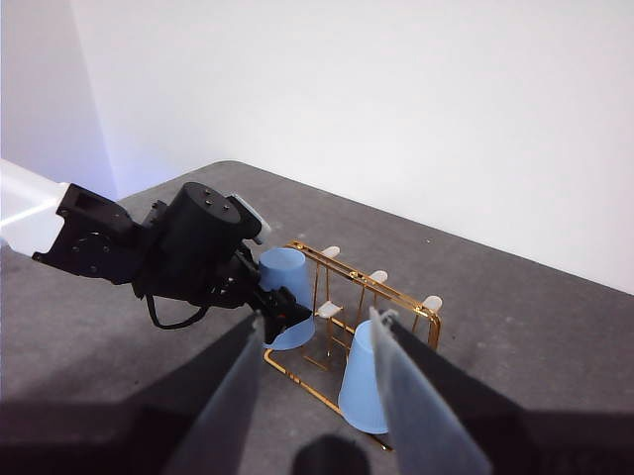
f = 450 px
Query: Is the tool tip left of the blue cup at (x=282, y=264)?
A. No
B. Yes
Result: A.
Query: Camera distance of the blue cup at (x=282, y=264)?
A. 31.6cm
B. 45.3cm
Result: B.
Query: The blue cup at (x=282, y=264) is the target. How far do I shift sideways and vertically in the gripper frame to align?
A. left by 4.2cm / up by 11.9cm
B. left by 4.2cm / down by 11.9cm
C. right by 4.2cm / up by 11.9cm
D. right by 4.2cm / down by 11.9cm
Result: B.
